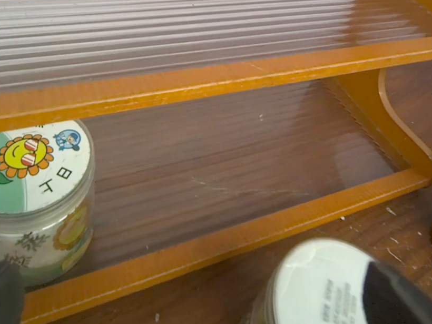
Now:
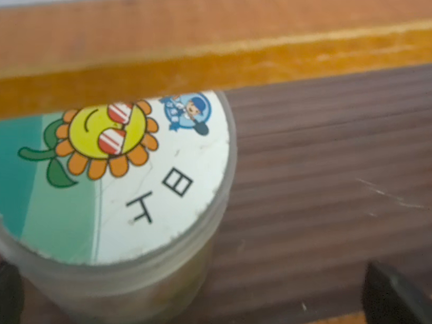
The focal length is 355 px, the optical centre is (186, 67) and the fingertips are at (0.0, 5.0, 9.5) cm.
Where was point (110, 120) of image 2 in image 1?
[26, 150]
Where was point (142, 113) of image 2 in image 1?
[44, 144]
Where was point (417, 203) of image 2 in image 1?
[223, 187]
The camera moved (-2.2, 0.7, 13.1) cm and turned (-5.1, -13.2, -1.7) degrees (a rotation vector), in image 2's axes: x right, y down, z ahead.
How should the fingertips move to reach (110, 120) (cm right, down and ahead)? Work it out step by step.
Match in image 1: (26, 150)
Lens distortion: small, but non-square pixels can throw off triangulation
Estimated depth: about 11.5 cm
Right of the camera = (x - centre x) * depth / focal length = (110 - 186) * 11.5 / 355 = -2.5 cm
Down from the camera = (y - centre y) * depth / focal length = (120 - 67) * 11.5 / 355 = 1.7 cm
Offset = (right, down, depth) - fingertips = (-2.5, 1.7, 11.5) - (0.0, 5.0, 9.5) = (-2.5, -3.3, 2.0) cm
Is that point where the fingertips would close? no
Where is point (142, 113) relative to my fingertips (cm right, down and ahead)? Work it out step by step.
Match in image 1: (44, 144)
Lens distortion: small, but non-square pixels can throw off triangulation
Estimated depth: about 11.6 cm
Right of the camera = (x - centre x) * depth / focal length = (142 - 186) * 11.6 / 355 = -1.4 cm
Down from the camera = (y - centre y) * depth / focal length = (113 - 67) * 11.6 / 355 = 1.5 cm
Offset = (right, down, depth) - fingertips = (-1.4, 1.5, 11.6) - (0.0, 5.0, 9.5) = (-1.4, -3.5, 2.1) cm
Is that point where the fingertips would close? no
